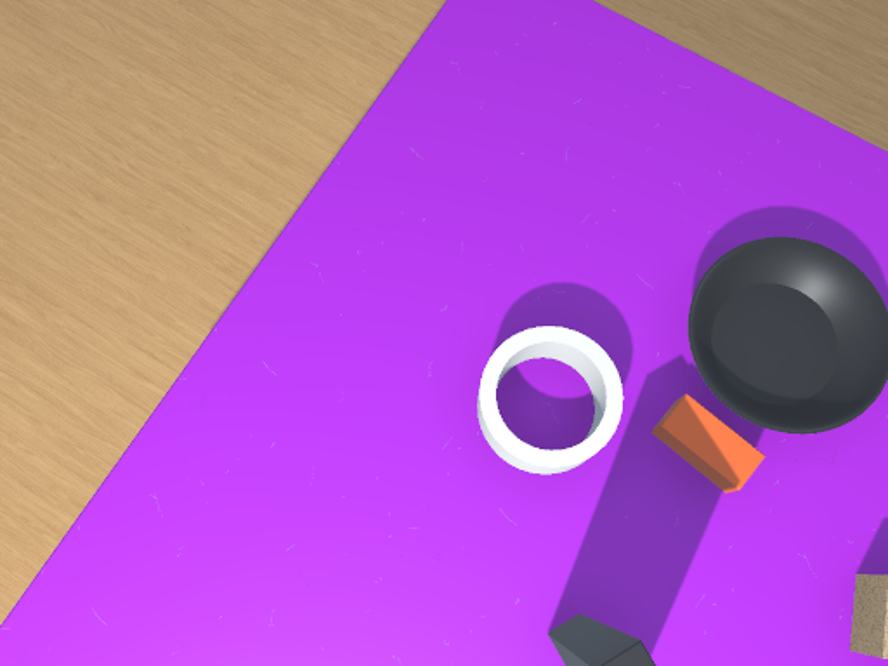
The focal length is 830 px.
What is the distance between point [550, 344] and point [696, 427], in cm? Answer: 11.7
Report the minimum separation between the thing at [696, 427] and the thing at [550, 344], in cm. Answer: 3.1
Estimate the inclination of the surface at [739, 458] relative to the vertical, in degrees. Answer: 90
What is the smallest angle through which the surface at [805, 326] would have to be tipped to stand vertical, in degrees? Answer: 90
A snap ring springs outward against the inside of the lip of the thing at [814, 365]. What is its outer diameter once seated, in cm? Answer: 14.1
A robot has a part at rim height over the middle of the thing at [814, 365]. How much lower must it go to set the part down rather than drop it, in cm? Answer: 3.1
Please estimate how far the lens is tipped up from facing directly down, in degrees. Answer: 15
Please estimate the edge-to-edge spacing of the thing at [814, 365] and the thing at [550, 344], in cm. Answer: 5.7
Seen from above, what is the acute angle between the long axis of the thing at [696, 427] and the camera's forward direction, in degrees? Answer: 48
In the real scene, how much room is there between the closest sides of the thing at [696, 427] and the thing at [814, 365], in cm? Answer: 1.0
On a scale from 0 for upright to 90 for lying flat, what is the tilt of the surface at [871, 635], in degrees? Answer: 0
